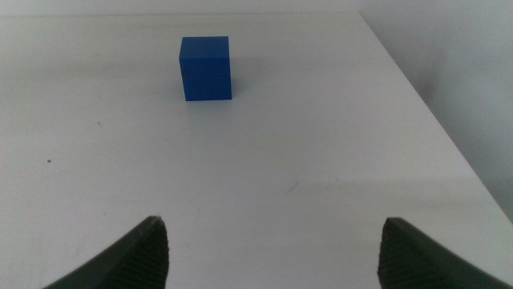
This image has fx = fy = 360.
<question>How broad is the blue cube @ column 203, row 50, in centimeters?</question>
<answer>4.9</answer>
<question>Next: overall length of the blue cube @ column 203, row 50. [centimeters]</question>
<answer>7.0</answer>
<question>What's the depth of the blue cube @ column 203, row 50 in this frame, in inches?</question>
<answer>14.9</answer>
